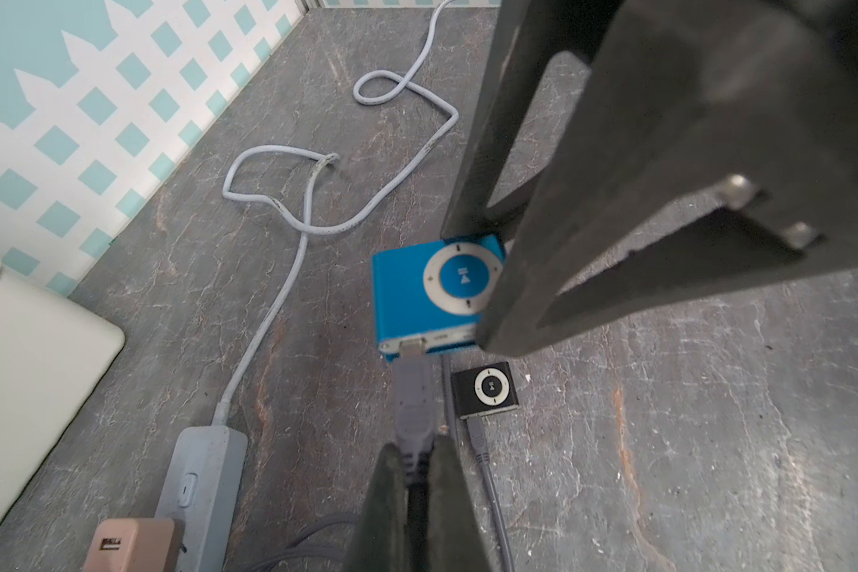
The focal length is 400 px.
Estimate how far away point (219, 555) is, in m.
0.262
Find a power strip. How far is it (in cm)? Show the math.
Location: (203, 478)
Edges: (156, 510), (231, 525)
Size in the image = √((231 - 156)² + (525 - 510)²) = 76 px
Physical size ≈ 5.0 cm
Distance = focal length × physical size / size in the image = 400 × 5.0 / 76 = 26.3 cm
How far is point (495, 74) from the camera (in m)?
0.089
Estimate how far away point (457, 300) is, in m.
0.106
